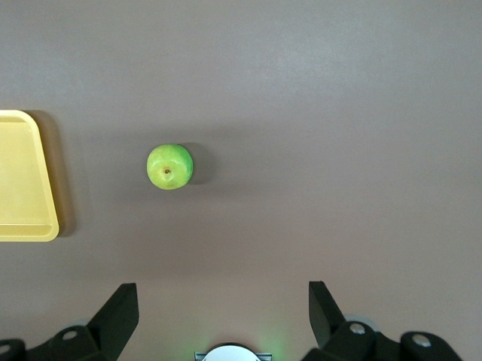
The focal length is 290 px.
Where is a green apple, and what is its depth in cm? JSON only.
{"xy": [169, 162], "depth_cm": 49.6}
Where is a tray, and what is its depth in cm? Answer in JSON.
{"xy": [27, 208], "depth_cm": 60.3}
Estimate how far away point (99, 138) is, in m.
0.556
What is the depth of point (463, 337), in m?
0.660
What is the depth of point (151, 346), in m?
0.706
